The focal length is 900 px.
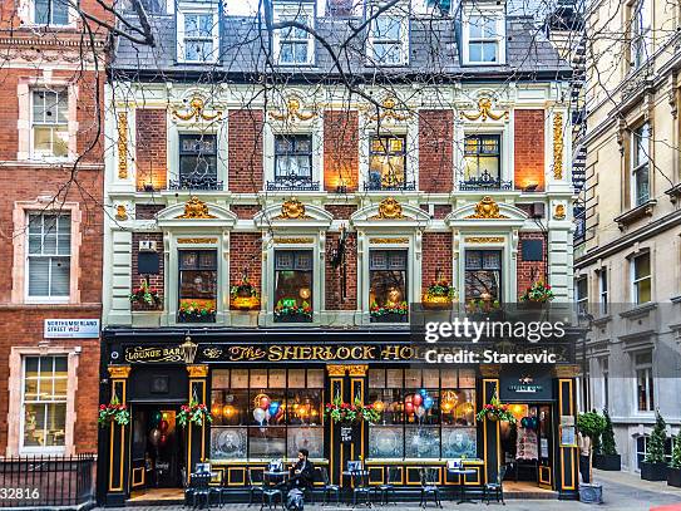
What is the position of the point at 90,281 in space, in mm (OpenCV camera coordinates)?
(-6051, 639, 21786)

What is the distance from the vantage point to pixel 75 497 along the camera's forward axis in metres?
20.2

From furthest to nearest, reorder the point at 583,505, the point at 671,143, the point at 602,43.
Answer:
the point at 602,43 > the point at 671,143 > the point at 583,505

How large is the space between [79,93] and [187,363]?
7.04 meters

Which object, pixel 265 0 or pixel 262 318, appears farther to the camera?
pixel 262 318

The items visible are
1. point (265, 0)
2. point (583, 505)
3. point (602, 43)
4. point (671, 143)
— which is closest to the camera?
point (265, 0)

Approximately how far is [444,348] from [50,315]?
962cm

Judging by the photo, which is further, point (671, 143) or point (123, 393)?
point (671, 143)

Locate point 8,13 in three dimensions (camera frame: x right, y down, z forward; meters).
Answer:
(-7.76, -5.65, 20.97)

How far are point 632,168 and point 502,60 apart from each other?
337 inches

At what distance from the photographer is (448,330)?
22.4 m

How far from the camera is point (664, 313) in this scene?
88.1 ft

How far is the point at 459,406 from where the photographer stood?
74.0ft

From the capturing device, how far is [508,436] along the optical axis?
25.0 metres

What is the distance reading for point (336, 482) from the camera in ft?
71.5

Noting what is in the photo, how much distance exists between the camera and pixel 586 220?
1404 inches

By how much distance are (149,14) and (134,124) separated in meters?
7.60

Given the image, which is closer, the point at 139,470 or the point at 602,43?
the point at 139,470

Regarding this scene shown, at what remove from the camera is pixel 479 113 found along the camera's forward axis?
22857 mm

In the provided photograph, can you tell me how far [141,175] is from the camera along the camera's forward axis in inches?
888

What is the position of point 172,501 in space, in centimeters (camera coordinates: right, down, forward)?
(-405, 593, 2166)

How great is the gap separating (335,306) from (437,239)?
3.09m

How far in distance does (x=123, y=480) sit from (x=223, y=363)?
3.61m
